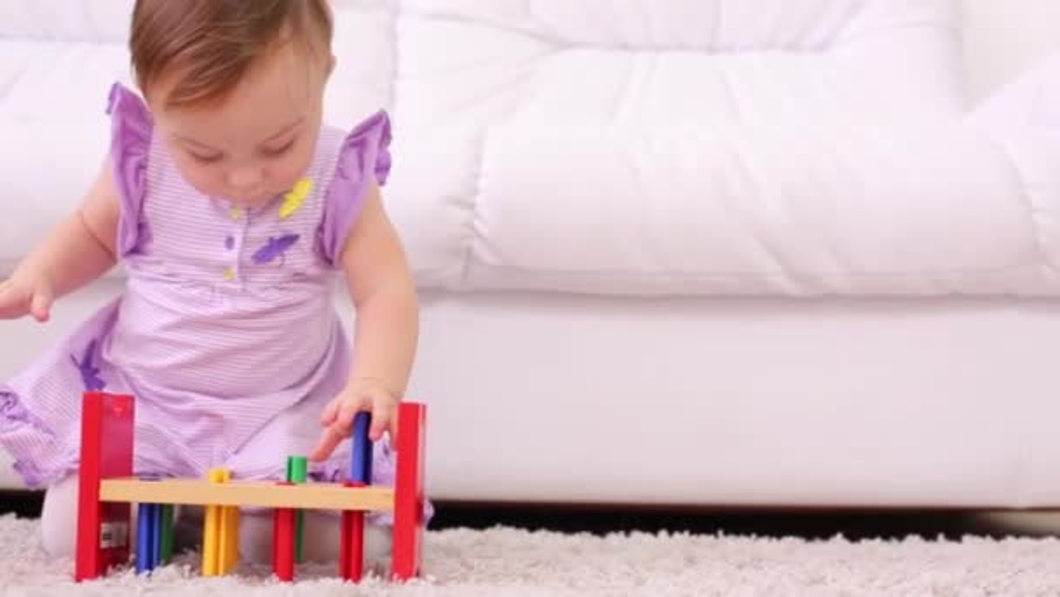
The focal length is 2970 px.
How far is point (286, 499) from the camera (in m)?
1.933
